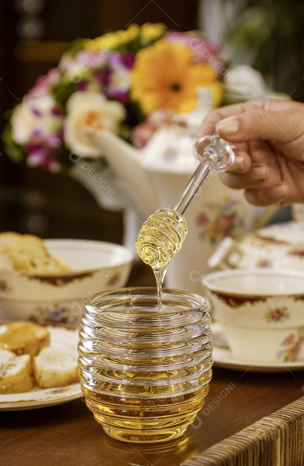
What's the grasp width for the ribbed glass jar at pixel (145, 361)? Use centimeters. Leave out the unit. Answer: 8.5
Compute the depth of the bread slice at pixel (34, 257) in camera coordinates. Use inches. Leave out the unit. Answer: 32.2
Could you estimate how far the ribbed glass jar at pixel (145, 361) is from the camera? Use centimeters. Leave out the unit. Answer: 56.1
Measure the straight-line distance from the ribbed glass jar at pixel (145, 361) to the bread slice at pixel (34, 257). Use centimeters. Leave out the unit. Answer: 28.4
